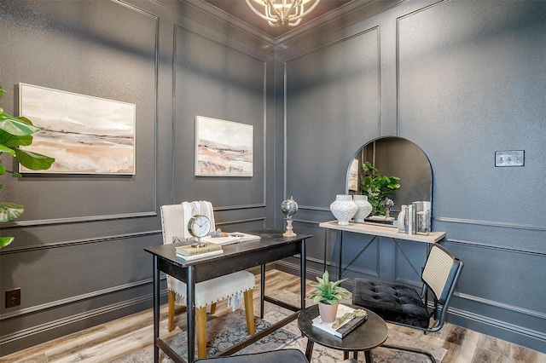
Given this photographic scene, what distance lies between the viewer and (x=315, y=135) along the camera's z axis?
12.2 feet

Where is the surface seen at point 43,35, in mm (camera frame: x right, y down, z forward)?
(-1817, -1156, 2242)

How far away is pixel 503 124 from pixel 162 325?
3.40 meters

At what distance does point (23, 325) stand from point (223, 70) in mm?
3113

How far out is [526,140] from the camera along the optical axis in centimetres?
228

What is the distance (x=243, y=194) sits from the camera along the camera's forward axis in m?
3.78

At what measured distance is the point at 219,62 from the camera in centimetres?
349

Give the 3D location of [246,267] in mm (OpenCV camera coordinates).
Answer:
(-185, 611, 2021)

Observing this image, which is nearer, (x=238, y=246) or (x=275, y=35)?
(x=238, y=246)

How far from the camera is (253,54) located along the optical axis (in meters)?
3.89

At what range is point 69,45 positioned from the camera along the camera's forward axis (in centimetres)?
237

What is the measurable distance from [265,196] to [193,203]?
149cm

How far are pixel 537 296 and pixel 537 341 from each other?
33 cm

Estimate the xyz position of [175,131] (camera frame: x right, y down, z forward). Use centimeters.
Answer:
(-105, -54, 306)

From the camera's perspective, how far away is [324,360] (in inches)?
80.8

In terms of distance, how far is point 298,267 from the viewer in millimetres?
3846

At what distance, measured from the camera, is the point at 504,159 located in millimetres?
2369

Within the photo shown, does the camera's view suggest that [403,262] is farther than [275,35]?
No

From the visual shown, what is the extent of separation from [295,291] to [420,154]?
2029mm

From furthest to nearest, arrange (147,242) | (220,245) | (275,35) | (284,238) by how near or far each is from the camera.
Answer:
1. (275,35)
2. (147,242)
3. (284,238)
4. (220,245)

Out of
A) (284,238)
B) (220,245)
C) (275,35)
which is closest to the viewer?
(220,245)

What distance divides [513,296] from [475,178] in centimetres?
100

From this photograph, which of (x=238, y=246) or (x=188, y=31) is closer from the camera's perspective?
(x=238, y=246)
